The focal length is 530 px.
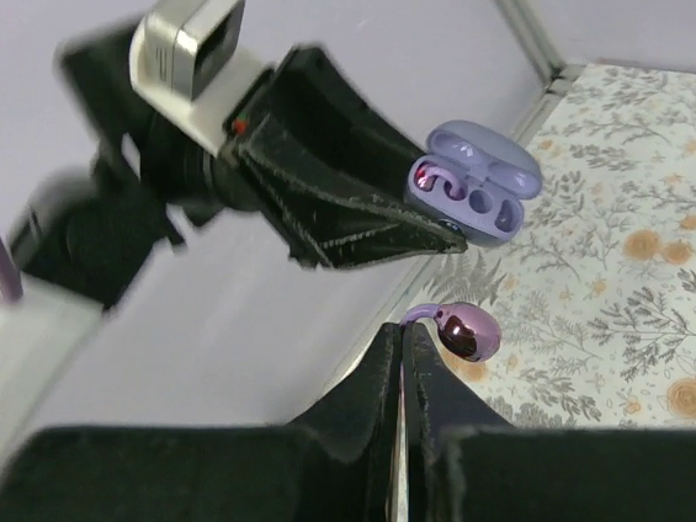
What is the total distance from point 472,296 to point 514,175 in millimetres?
457

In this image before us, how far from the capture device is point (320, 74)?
280 millimetres

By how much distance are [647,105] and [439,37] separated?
0.967ft

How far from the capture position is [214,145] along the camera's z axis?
0.885 ft

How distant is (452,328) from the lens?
148mm

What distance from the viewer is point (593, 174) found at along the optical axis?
2.170 ft

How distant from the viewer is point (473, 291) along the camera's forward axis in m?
0.70

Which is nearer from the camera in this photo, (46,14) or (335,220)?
(335,220)

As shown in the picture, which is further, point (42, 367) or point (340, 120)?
point (42, 367)

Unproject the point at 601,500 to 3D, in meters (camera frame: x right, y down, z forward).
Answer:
(0.015, 0.014, 0.029)

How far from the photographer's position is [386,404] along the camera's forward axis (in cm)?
8.9

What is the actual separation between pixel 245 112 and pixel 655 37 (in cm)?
61.1

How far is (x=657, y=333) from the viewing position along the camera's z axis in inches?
20.12

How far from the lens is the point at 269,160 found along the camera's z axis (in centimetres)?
25.6

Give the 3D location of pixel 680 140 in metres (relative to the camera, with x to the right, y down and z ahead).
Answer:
(0.399, -0.145, 0.599)

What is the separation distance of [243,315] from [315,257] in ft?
1.54

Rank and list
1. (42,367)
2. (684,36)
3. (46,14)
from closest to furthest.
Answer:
(42,367) → (46,14) → (684,36)

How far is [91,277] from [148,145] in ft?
0.27

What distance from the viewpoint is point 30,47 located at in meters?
0.54

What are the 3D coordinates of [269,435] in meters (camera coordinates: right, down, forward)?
(-0.005, 0.011, 0.035)

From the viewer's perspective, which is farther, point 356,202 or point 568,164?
point 568,164

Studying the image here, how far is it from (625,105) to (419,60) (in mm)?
286

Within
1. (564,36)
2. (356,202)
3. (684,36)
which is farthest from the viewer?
(564,36)
